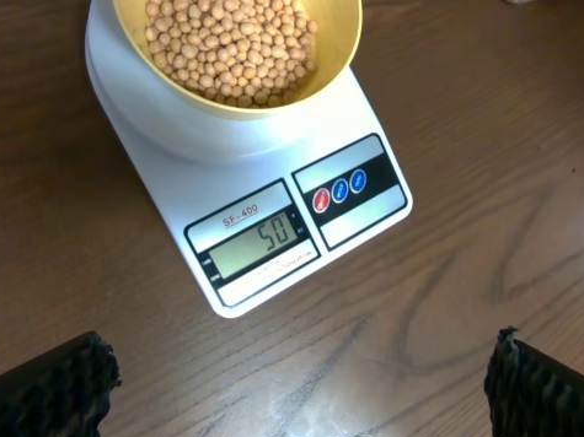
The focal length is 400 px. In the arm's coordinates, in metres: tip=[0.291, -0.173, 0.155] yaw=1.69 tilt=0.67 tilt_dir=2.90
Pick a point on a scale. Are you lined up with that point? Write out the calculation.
Scale: at (278, 189)
Where the gripper would land if it went straight down: (235, 317)
Error right in the picture ≈ 0.022 m
Error up in the picture ≈ 0.077 m
Picture right, in the arm's axes = (cos(yaw), sin(yaw)) = (cos(1.69), sin(1.69)) = (-0.119, 0.993)
Picture up, in the arm's axes = (-sin(yaw), cos(yaw)) = (-0.993, -0.119)
Move = error right × picture right + error up × picture up = 0.022 × (-0.119, 0.993) + 0.077 × (-0.993, -0.119) = (-0.079, 0.013) m
New position = tip + move = (0.291, -0.173) + (-0.079, 0.013) = (0.212, -0.160) m
Length of the move = √((-0.079)² + 0.013²) = 0.080 m
Lined up (within 0.02 m)? 0.080 ≥ 0.02, so no
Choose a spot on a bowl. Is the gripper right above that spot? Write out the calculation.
Bowl: at (343, 34)
Where the gripper would land if it went straight down: (235, 317)
Error right in the picture ≈ 0.045 m
Error up in the picture ≈ 0.151 m
Picture right, in the arm's axes = (cos(yaw), sin(yaw)) = (cos(1.69), sin(1.69)) = (-0.119, 0.993)
Picture up, in the arm's axes = (-sin(yaw), cos(yaw)) = (-0.993, -0.119)
Move = error right × picture right + error up × picture up = 0.045 × (-0.119, 0.993) + 0.151 × (-0.993, -0.119) = (-0.155, 0.027) m
New position = tip + move = (0.291, -0.173) + (-0.155, 0.027) = (0.136, -0.146) m
Length of the move = √((-0.155)² + 0.027²) = 0.157 m
Lined up (within 0.02 m)? 0.157 ≥ 0.02, so no
